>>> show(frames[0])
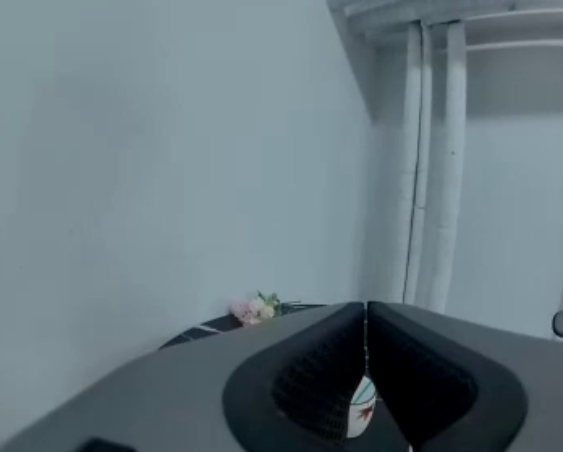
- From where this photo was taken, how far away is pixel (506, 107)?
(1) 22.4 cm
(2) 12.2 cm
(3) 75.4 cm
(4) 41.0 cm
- 3
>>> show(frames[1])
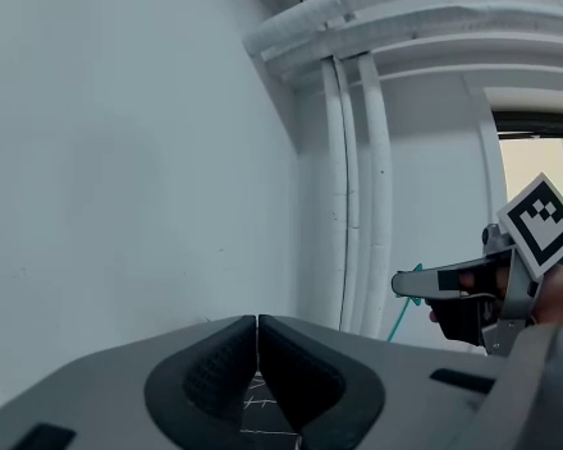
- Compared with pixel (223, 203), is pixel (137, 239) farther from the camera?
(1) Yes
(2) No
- 2
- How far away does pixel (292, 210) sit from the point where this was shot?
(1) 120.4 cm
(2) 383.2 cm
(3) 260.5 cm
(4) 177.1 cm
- 1
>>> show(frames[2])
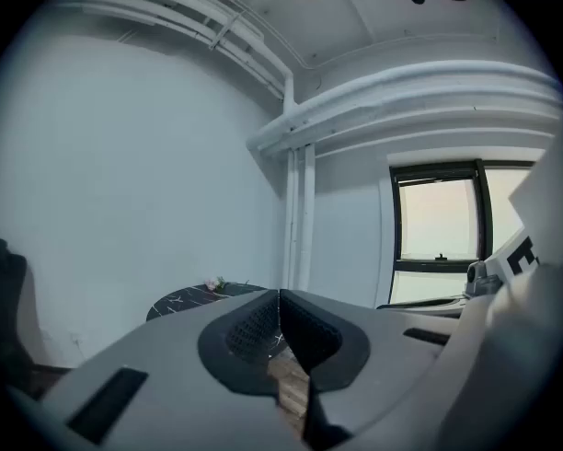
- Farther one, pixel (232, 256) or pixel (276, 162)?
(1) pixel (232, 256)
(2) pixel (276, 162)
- 2
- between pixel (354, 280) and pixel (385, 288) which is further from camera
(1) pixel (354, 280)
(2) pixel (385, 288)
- 1
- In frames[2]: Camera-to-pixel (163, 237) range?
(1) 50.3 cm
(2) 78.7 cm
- 2
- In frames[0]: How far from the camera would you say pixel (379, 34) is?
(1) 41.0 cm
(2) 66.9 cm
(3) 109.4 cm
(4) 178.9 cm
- 3
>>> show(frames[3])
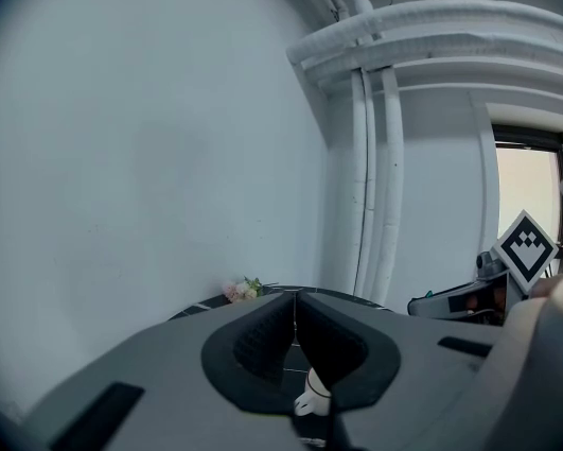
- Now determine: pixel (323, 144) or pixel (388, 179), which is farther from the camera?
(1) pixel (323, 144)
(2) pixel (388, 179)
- 1
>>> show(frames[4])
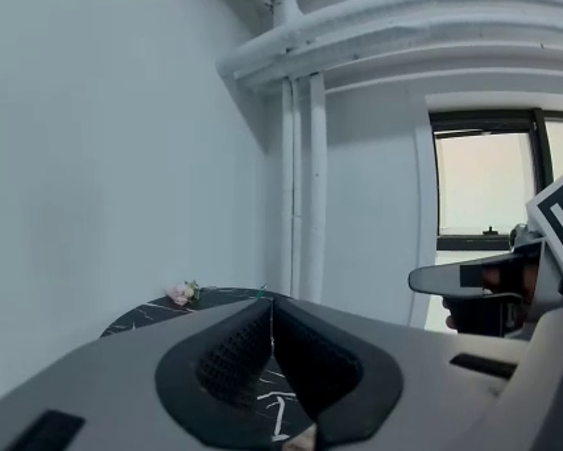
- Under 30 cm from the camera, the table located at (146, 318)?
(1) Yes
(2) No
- 2
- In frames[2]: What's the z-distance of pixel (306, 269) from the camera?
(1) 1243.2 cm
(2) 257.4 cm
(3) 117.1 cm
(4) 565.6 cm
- 3
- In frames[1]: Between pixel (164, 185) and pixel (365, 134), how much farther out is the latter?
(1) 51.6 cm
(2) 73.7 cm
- 1
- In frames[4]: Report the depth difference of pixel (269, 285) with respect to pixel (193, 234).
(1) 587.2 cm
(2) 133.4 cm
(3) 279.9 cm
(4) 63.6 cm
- 4
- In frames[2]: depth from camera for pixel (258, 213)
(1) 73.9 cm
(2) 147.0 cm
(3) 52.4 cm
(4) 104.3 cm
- 2
